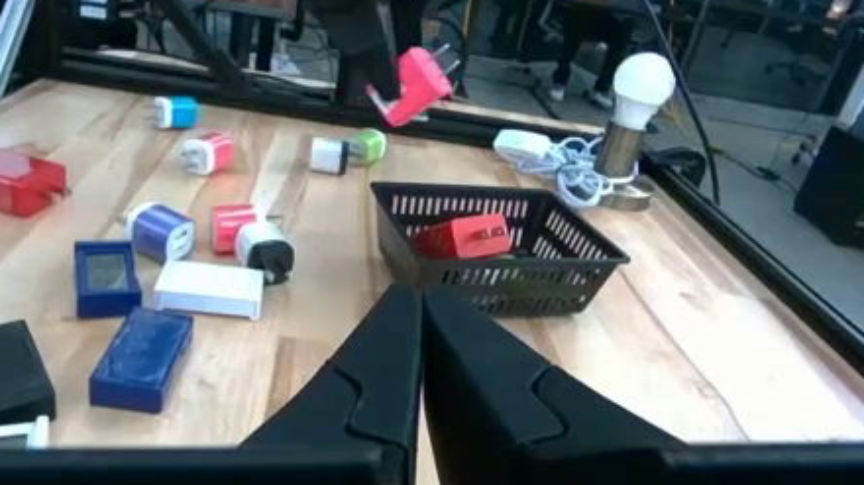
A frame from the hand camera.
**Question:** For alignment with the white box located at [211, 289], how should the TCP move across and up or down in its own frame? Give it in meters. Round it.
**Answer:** 0.11 meters left / 0.12 meters down

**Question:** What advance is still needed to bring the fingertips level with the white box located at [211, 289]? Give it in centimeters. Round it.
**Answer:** 25 centimeters

